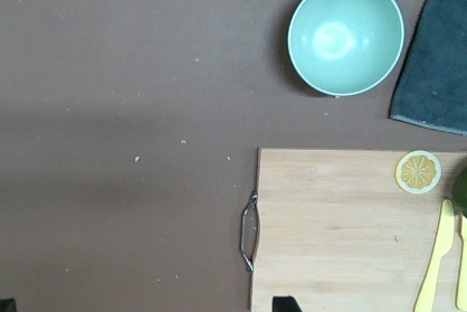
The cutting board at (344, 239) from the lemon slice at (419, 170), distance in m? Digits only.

0.133

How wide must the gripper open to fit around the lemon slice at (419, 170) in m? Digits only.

0.058

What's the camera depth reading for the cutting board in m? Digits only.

0.585

